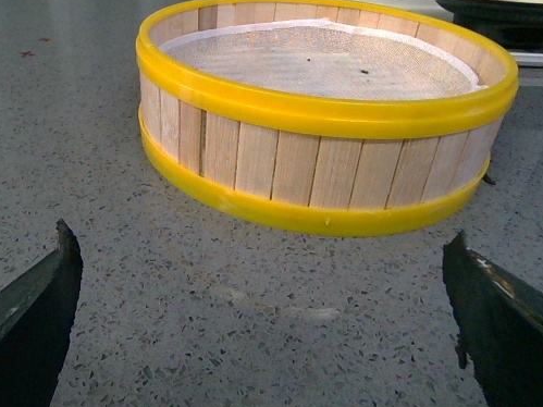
Operator: The yellow-rimmed wooden steamer basket at (300, 162) within 5.3 centimeters of the fingers' ends?
Robot: no
